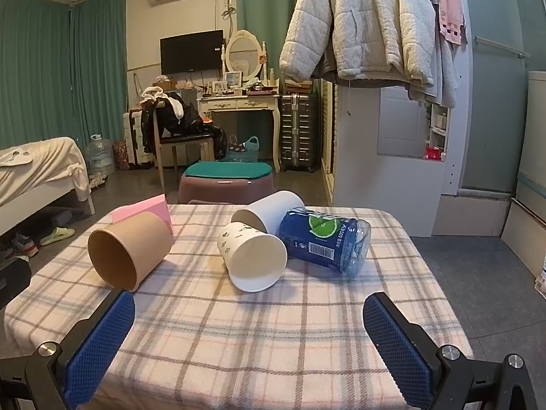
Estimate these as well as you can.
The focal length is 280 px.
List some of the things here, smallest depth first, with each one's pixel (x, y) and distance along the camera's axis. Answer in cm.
- white paper cup: [254, 260]; 30.6 cm
- blue plastic bottle: [341, 244]; 31.1 cm
- brown cardboard cup: [123, 253]; 36.0 cm
- white paper cup: [266, 215]; 36.6 cm
- pink paper box: [158, 205]; 43.0 cm
- green-topped stool: [216, 182]; 87.3 cm
- black suitcase: [299, 128]; 232.1 cm
- oval mirror: [243, 52]; 243.8 cm

